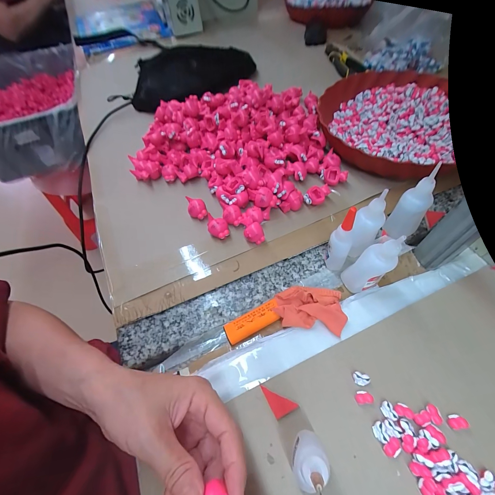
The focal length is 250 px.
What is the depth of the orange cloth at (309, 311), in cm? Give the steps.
Edge pixels: (276, 302), (347, 316)
Real size ≈ 7.7 cm
Size in pixels = √((347 - 276)² + (316 - 302)²) = 72 px
Distance = focal length · real size / size in pixels = 250 · 7.7 / 72 = 26.7 cm
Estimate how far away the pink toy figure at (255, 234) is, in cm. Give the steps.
Edge pixels: (249, 225), (260, 243)
Real size ≈ 2.8 cm
Size in pixels = √((260 - 249)² + (243 - 225)²) = 21 px
Distance = focal length · real size / size in pixels = 250 · 2.8 / 21 = 33.3 cm
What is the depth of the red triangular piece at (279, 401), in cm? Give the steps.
Edge pixels: (261, 385), (280, 419)
Real size ≈ 3.5 cm
Size in pixels = √((280 - 261)² + (419 - 385)²) = 39 px
Distance = focal length · real size / size in pixels = 250 · 3.5 / 39 = 22.4 cm
